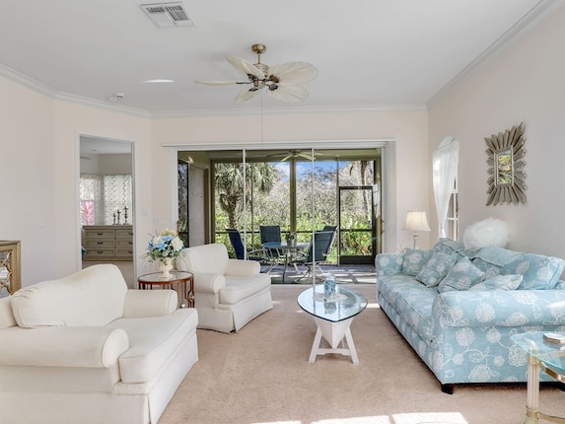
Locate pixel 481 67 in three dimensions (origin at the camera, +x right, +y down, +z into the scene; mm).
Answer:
(2189, -1587, 3965)

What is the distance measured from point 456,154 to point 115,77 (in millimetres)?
4355

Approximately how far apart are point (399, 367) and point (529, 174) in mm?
2025

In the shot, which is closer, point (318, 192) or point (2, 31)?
point (2, 31)

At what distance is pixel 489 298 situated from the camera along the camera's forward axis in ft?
7.91

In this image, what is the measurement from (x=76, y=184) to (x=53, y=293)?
346cm

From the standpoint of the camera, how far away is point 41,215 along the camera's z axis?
4656 mm

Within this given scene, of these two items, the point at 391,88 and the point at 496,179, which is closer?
the point at 496,179

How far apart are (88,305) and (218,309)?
1.57m

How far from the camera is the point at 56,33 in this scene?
3266 mm

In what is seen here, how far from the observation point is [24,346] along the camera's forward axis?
1.94 metres

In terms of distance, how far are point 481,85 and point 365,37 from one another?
61.1 inches

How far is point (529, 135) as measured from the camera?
3153mm

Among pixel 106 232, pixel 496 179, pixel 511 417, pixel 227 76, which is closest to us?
pixel 511 417

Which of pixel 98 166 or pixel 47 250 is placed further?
pixel 98 166

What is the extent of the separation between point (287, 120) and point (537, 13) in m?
3.53

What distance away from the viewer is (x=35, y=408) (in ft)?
6.71

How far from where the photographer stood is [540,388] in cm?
254

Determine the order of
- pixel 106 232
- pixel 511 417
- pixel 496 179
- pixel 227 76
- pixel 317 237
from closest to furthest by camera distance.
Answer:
pixel 511 417 → pixel 496 179 → pixel 227 76 → pixel 317 237 → pixel 106 232

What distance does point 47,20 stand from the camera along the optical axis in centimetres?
304

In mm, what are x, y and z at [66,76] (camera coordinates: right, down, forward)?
(-2594, -1628, 4328)

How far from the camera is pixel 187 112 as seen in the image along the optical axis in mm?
5908

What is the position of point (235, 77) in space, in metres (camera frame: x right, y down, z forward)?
(-0.58, -1.64, 4.39)
